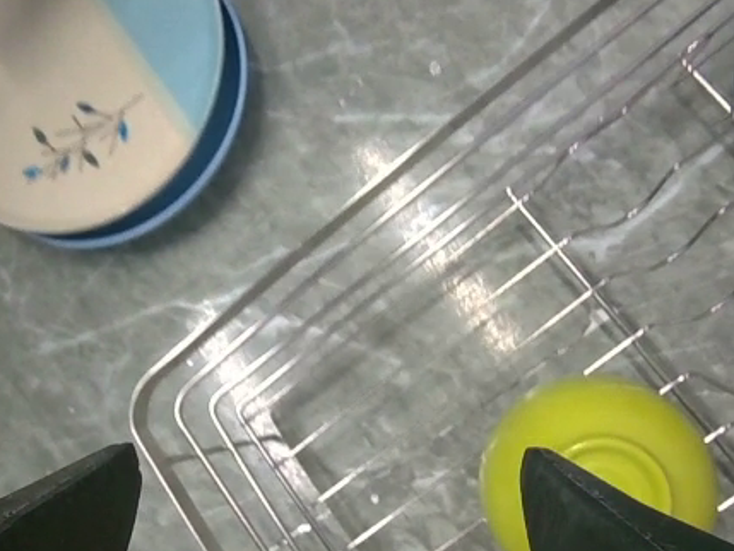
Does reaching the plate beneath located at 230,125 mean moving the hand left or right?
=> left
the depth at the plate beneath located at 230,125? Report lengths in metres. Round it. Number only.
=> 0.40
